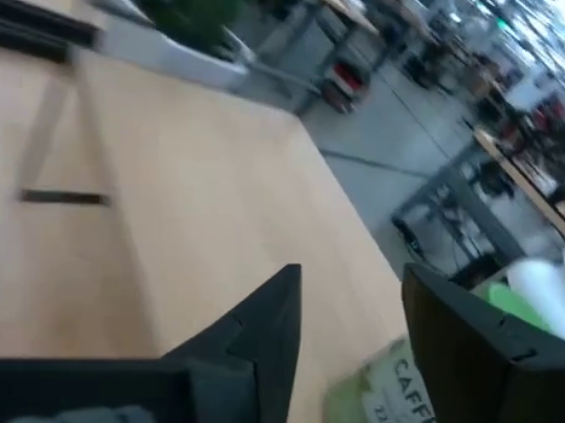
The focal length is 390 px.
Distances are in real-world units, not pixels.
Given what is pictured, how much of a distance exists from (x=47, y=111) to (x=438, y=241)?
2732 mm

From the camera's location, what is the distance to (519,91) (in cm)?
409.4

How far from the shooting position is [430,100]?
4679mm

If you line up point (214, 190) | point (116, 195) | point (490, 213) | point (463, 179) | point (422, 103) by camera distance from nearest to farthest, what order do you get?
point (116, 195), point (214, 190), point (490, 213), point (463, 179), point (422, 103)

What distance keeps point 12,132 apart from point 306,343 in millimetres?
335

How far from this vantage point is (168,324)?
17.0 centimetres

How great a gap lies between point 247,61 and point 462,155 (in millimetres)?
2561

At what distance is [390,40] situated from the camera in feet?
12.488

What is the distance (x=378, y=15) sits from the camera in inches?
139.13

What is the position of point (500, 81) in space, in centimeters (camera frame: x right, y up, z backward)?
(246.7, 147.3, -422.3)

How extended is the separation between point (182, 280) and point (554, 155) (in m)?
3.236

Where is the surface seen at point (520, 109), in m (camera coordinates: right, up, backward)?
(2.633, 1.130, -4.099)

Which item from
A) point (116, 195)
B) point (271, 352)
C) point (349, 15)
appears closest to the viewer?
point (271, 352)

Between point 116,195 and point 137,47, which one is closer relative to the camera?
point 116,195

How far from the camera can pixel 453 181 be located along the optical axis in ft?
8.619

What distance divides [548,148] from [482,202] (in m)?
0.722

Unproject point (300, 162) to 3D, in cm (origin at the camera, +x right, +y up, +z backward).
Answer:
(1.6, 4.1, -33.0)

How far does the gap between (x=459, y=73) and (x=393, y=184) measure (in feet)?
7.260

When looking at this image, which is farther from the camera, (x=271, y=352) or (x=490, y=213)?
(x=490, y=213)

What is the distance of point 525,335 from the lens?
61 millimetres

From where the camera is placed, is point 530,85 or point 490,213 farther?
point 530,85

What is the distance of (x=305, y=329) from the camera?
0.695ft

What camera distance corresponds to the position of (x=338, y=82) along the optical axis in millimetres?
3692
